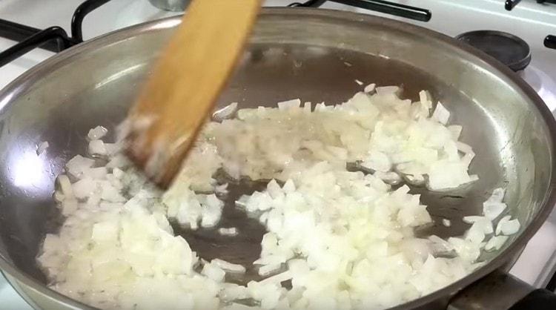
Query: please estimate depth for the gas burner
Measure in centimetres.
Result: That's 84.3 cm.
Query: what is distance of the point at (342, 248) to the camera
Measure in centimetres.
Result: Depth: 75.6 cm.
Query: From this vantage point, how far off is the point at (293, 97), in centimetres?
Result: It's about 87.8 cm away.
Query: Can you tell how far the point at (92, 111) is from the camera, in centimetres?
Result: That's 85.0 cm.
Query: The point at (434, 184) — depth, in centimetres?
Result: Depth: 80.9 cm.
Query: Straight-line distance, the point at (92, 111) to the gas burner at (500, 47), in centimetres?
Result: Straight line: 31.0 cm.
